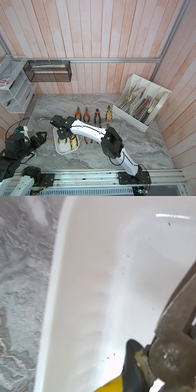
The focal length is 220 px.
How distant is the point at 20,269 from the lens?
0.231 m

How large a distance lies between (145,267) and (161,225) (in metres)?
0.034

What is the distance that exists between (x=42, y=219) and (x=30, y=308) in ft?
0.241

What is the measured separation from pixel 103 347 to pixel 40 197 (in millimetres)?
130

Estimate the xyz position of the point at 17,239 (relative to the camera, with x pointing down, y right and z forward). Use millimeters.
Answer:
(-43, -64, 231)

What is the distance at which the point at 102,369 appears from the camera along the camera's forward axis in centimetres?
20.0

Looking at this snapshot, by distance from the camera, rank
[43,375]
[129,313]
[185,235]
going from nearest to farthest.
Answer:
1. [43,375]
2. [185,235]
3. [129,313]

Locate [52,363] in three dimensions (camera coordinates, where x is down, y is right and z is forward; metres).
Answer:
(0.039, -0.025, 0.146)

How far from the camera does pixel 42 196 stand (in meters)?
0.219

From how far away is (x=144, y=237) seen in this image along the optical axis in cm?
18.0

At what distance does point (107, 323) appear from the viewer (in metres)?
0.197

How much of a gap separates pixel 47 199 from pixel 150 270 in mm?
105

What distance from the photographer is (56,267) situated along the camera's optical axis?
13.2 centimetres

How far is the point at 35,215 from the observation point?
22.2cm

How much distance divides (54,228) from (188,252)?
0.381 ft

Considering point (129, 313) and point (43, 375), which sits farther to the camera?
point (129, 313)

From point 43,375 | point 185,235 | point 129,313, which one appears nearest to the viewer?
point 43,375

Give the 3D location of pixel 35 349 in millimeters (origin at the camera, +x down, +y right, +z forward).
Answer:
(48, -53, 228)

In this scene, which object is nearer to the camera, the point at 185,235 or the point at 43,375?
the point at 43,375

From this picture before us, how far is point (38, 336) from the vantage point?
226 millimetres

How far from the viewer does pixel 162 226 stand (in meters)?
0.173

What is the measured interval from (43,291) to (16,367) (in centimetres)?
7.3
